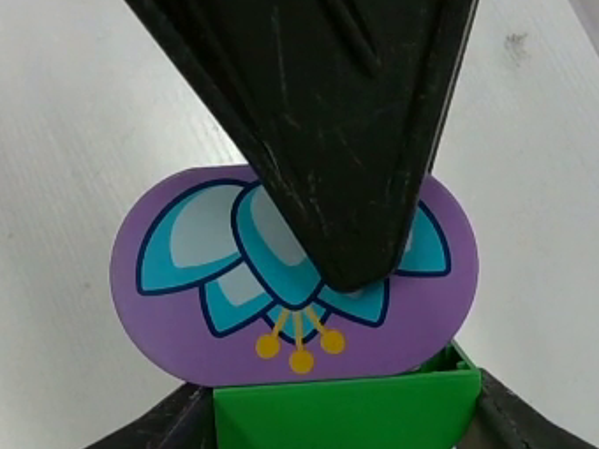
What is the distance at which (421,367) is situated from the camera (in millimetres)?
132

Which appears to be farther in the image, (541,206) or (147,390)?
(541,206)

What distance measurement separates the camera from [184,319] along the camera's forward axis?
0.12m

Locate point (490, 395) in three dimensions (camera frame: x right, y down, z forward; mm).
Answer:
(34, 30, 118)

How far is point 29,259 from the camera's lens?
304 millimetres

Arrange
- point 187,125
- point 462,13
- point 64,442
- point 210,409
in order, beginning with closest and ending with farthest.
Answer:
point 462,13 → point 210,409 → point 64,442 → point 187,125

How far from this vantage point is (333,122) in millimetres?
106

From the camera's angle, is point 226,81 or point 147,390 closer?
point 226,81

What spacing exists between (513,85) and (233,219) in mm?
275

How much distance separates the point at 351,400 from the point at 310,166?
0.04m

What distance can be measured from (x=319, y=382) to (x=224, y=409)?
0.69 inches

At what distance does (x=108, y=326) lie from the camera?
29.9cm

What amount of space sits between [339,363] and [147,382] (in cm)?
19.3

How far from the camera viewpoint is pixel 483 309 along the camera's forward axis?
321 millimetres

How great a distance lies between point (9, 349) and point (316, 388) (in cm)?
21.4

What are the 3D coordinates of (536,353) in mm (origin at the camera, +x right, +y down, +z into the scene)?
(112, 61, 318)

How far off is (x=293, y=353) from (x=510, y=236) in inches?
9.36

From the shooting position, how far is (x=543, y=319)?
32.3 centimetres

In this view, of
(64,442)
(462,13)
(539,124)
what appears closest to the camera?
(462,13)

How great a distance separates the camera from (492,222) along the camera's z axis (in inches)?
13.16

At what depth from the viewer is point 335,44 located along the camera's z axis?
0.10 m

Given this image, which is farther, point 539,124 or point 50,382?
point 539,124

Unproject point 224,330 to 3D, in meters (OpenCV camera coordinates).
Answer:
(-0.013, 0.018, 0.121)
